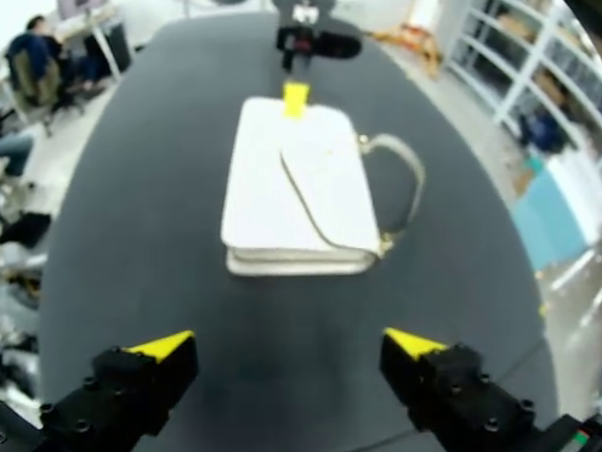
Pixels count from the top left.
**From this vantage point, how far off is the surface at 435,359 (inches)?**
about 3 inches

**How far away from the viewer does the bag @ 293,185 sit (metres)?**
about 0.22 metres

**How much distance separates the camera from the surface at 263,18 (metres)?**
about 0.67 metres

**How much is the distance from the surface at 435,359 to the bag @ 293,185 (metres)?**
about 0.18 metres

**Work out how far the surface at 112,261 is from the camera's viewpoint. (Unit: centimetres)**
about 22 centimetres

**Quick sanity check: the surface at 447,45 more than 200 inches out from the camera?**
nope

